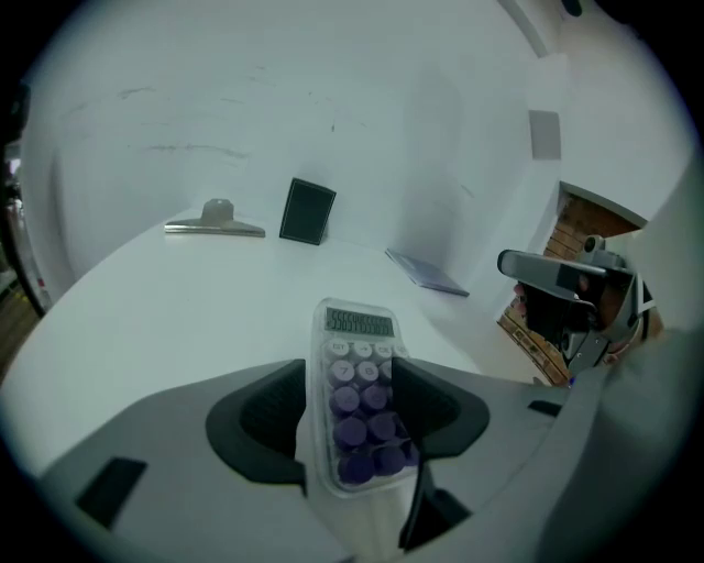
Let me know whether the spot at pixel column 337, row 173 is farther from the camera than 80 centimeters.
no
Which object, the spot at pixel column 431, row 191 or the spot at pixel column 276, row 331, has more distance to the camera?
spot at pixel column 431, row 191
What distance separates the spot at pixel column 233, row 299 from the camera (centimeters)? Leave out the unit.
17.3
Compute the norm of the vector from the spot at pixel column 310, row 312 to the spot at pixel column 431, row 191. (Unit: centimeters) Leave out the unit.
51.9
Tell me the distance between the camera and the spot at pixel column 292, row 353. (Unit: centimeters) Leave out the unit.
15.3
depth from camera for the spot at pixel column 310, row 312
(Unit: centimeters) Leave out the unit.
20.8
Distance of the spot at pixel column 239, row 242 from the lens (centimeters)? Leave out the unit.
26.9
